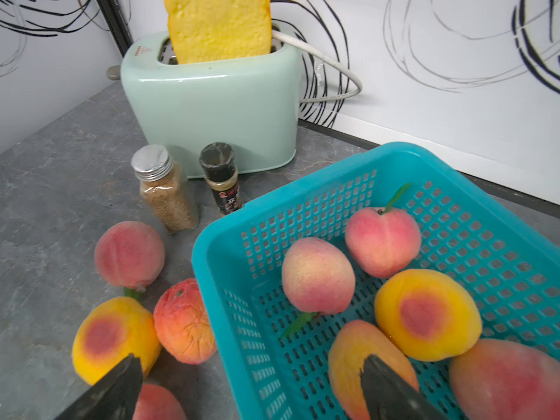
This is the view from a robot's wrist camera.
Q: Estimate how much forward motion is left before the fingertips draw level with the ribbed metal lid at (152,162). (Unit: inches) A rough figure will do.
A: 7 in in the pointing direction.
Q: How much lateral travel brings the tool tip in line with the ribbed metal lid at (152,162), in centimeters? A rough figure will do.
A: That's 11 cm left.
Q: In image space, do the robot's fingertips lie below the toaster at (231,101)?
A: Yes.
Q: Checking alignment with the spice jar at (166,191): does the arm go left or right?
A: The spice jar at (166,191)? left.
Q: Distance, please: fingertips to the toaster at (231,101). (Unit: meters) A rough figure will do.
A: Close to 0.25 m.
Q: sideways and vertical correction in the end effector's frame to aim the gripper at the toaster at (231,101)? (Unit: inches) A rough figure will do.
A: Move the gripper 1 in left and 3 in up.
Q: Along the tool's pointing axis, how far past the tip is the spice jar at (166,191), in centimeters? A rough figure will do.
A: Close to 19 cm.
